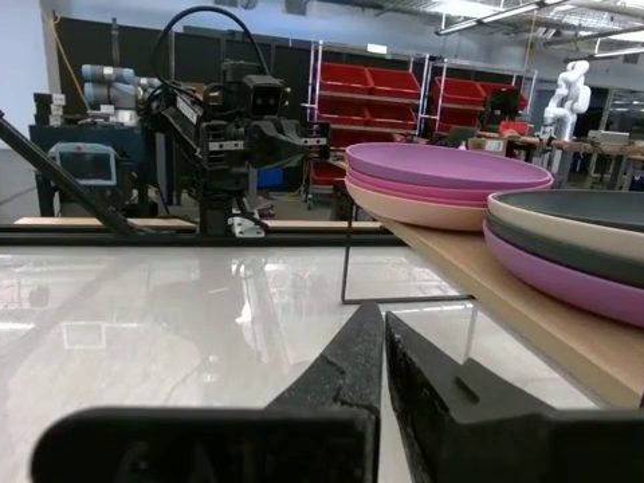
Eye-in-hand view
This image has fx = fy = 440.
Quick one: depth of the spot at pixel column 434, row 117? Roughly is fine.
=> 399 centimetres.
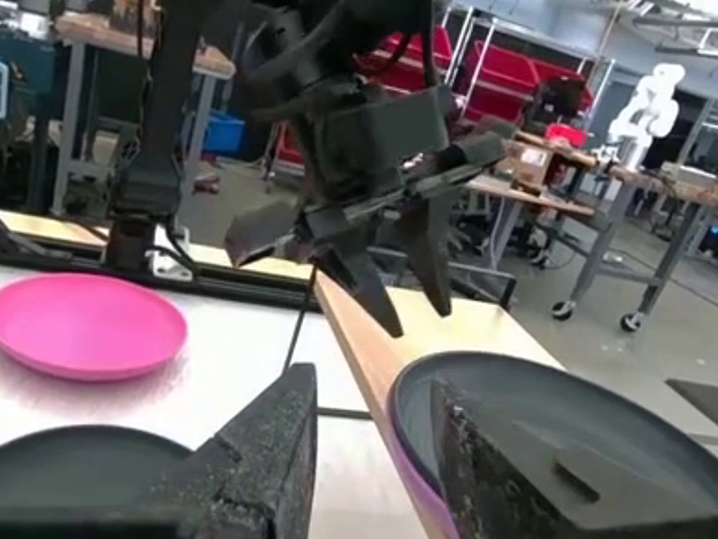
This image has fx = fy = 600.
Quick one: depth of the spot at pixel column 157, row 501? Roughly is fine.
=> 6 centimetres.
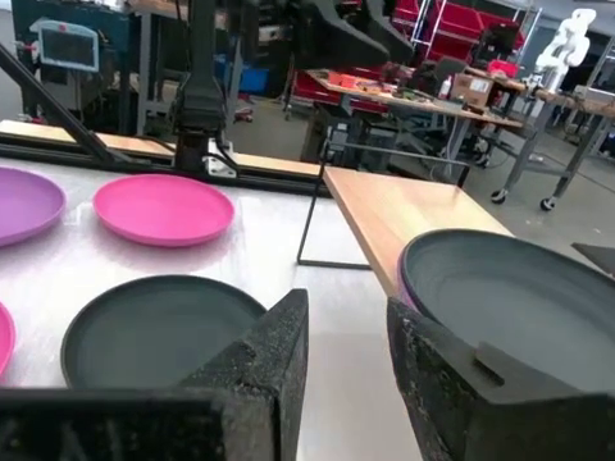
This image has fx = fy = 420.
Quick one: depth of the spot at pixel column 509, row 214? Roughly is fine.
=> 319 centimetres.
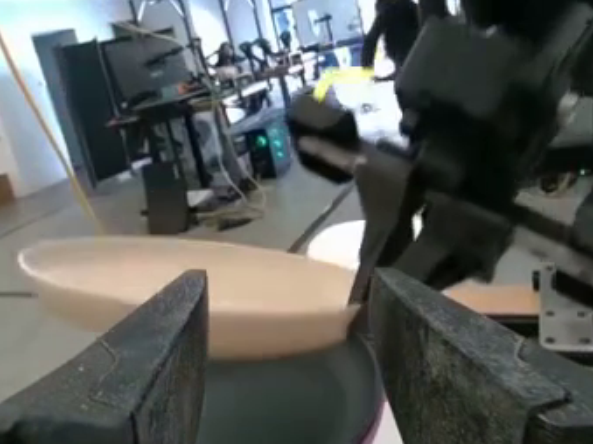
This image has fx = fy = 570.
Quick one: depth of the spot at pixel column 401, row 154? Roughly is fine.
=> 28 centimetres.
